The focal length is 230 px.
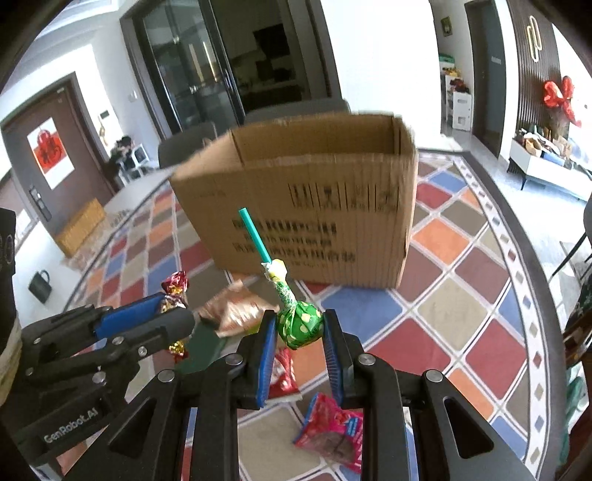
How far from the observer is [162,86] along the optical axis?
1254 mm

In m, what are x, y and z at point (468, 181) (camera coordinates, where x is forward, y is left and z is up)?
(0.340, -0.333, 0.144)

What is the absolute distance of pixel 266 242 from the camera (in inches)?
8.94

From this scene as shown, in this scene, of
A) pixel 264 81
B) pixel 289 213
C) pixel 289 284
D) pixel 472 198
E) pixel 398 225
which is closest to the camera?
pixel 398 225

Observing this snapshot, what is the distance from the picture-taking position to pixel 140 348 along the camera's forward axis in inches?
3.55

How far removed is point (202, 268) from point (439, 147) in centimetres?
60.2

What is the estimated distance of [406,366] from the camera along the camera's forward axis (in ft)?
0.58

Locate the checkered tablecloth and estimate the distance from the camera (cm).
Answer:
[462,266], 22.9 cm

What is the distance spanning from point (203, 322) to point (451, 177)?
48.7 cm

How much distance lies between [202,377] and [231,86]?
1.75 meters

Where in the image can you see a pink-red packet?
(333, 433)

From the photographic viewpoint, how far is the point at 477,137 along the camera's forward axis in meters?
2.14

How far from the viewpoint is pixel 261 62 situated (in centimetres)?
252.9

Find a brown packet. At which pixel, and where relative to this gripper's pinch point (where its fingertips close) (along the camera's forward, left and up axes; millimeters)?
(233,311), offset (85, 66, -19)

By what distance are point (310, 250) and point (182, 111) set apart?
2015mm

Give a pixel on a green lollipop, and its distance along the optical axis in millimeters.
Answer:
[298, 321], 108 millimeters

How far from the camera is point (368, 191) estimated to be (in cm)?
14.9

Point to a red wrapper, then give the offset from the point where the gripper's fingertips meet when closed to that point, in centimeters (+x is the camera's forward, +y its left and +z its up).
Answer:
[283,373], offset (5.1, 1.5, -6.7)

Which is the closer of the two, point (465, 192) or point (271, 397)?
point (271, 397)

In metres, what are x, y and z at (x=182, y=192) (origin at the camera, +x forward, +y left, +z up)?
(0.203, 0.118, 0.063)

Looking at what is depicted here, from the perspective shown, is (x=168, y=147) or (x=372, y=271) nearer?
(x=372, y=271)

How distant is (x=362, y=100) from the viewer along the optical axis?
3.496 ft
